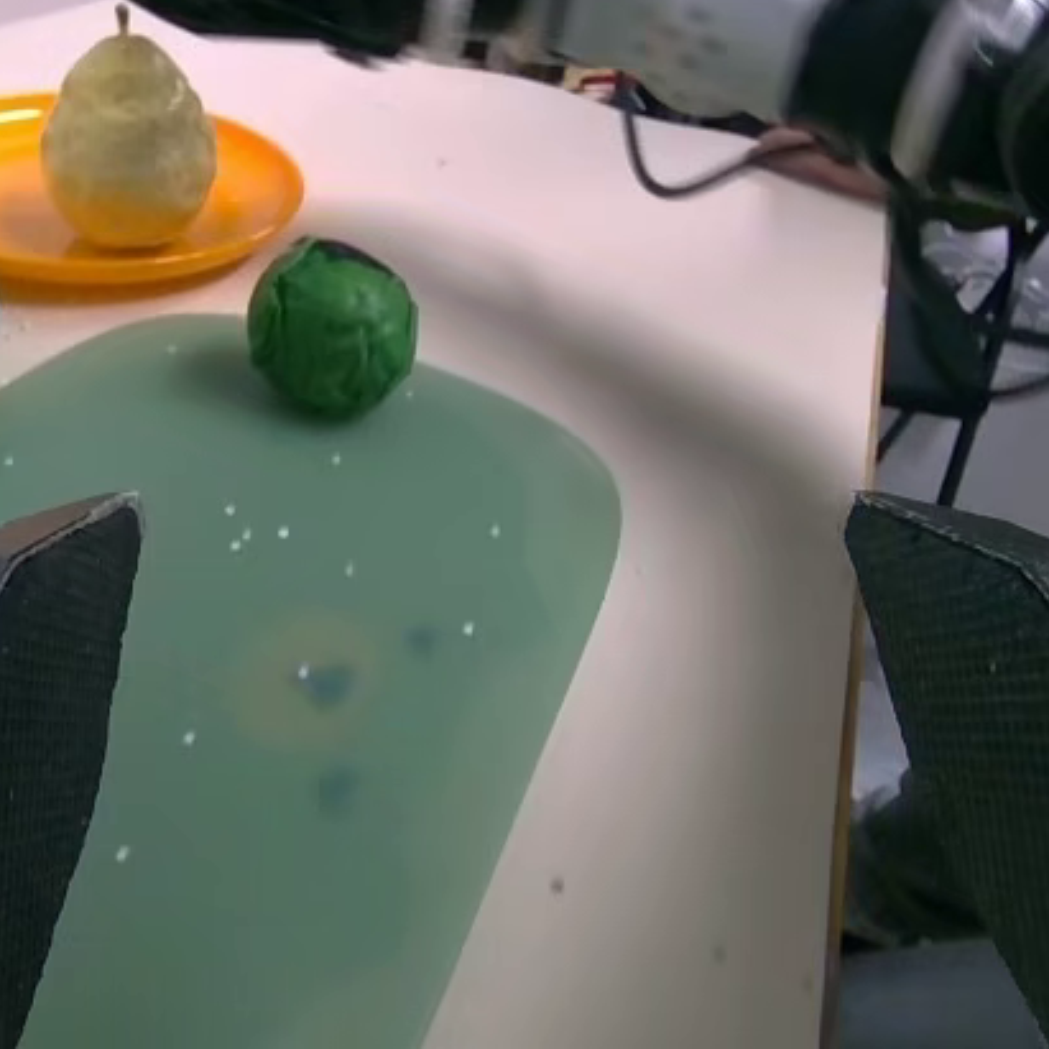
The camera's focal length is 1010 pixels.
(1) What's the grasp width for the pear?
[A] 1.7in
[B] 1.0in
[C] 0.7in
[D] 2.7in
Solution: [D] 2.7in
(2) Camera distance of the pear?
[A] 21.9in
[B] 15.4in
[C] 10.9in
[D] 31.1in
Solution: [B] 15.4in
